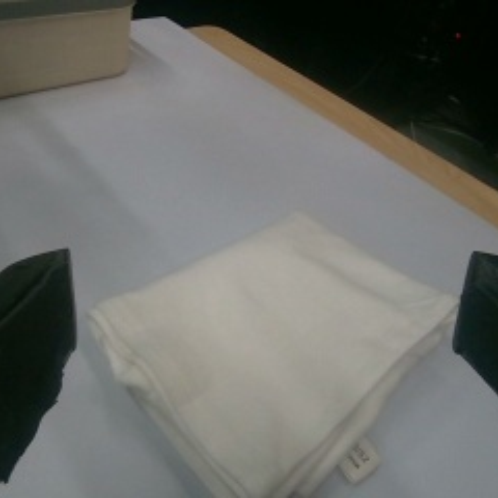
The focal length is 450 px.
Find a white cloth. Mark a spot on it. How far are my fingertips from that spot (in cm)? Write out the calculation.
Where the fingertips would meet: pixel (254, 274), depth ~ 11.2 cm
White cloth: pixel (264, 347), depth ~ 23.9 cm
Forward = object depth - fingertip depth = 23.9 - 11.2 = 12.7 cm
Right of the fingertips ~ 1.5 cm
Down from the fingertips ~ 4.6 cm
Distance = sqrt(forward**2 + right**2 + down**2) = sqrt(12.7**2 + 1.5**2 + 4.6**2) = 13.6 cm
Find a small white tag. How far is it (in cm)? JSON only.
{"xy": [362, 461], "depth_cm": 22.8}
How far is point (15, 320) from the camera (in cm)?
6.8
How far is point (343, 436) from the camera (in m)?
0.213
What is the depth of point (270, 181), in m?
0.394
